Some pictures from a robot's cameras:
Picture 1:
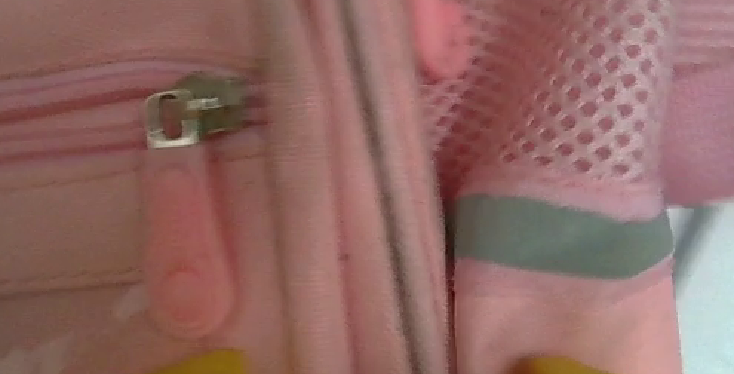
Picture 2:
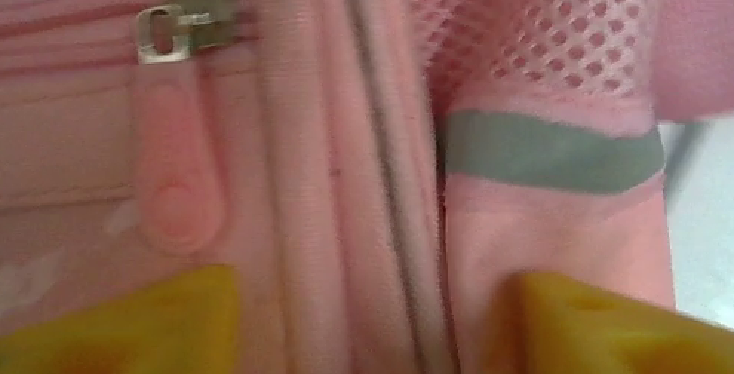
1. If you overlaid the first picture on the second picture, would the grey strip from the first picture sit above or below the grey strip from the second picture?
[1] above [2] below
[2] below
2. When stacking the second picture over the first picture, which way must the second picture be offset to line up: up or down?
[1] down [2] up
[1] down
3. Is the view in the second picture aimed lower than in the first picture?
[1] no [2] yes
[2] yes
